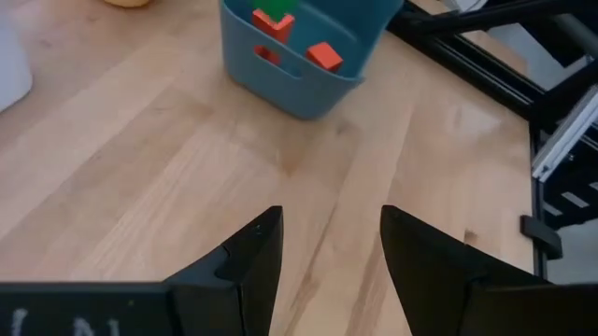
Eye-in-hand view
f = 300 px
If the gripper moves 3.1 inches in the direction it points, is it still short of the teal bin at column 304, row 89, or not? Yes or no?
yes
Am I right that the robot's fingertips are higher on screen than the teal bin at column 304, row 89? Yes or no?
no
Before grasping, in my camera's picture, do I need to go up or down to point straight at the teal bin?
up
